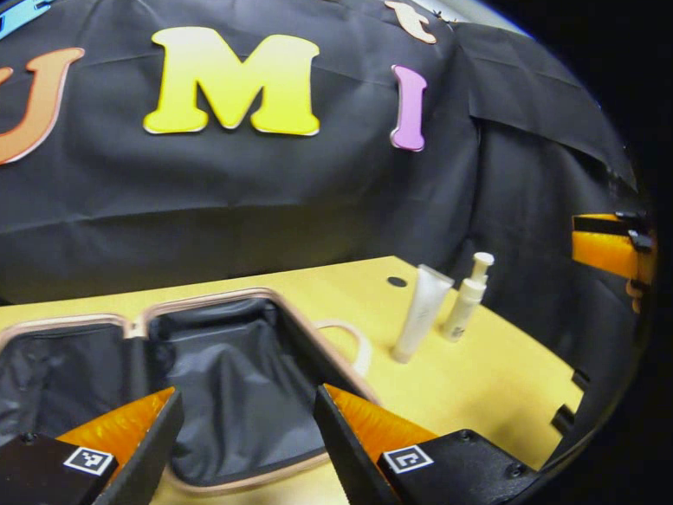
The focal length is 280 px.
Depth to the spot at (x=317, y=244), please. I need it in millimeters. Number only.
654
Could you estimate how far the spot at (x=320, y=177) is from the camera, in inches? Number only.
23.1
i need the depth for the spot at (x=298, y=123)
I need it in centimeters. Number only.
50.9
